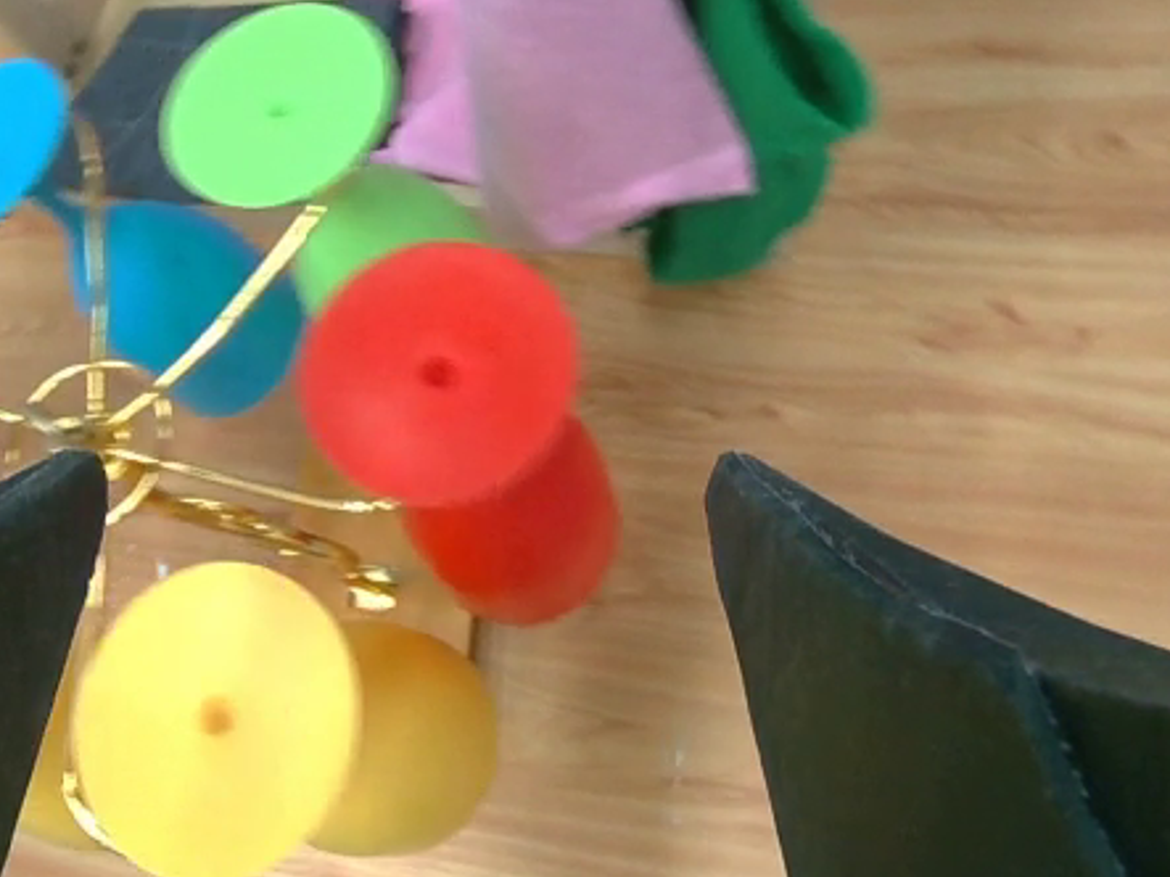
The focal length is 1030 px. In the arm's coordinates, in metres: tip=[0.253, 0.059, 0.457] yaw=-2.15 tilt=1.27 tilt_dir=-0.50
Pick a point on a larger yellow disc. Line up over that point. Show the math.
Larger yellow disc: pixel (217, 711)
Where the gripper would land: (651, 690)
Offset right in the picture ≈ -0.081 m
Offset up in the picture ≈ -0.026 m
Picture right, in the arm's axes = (cos(yaw), sin(yaw)) = (cos(-2.15), sin(-2.15)) = (-0.547, -0.837)
Picture up, in the arm's axes = (-sin(yaw), cos(yaw)) = (0.837, -0.547)
Move = offset right * picture right + offset up * picture up = -0.081 * (-0.547, -0.837) + (-0.026) * (0.837, -0.547) = (0.023, 0.082) m
Goal = tip + move = (0.253, 0.059) + (0.023, 0.082) = (0.276, 0.141) m
Length of the move = sqrt(0.023^2 + 0.082^2) = 0.085 m
Lined up already (within 0.02 m)? 0.085 >= 0.02, so no
